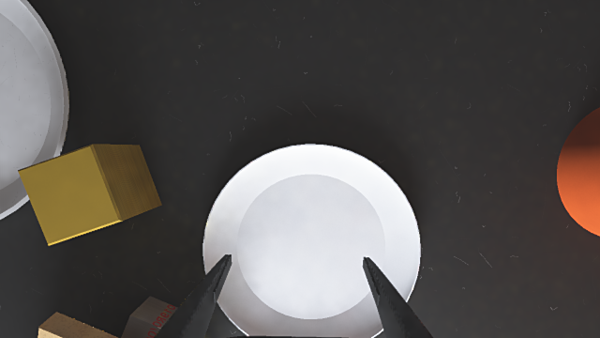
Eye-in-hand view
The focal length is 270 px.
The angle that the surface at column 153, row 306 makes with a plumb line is 0 degrees.
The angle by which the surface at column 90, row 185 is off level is 0 degrees.
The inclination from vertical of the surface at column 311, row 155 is 64 degrees.
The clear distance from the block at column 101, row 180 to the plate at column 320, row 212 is 0.046 m.
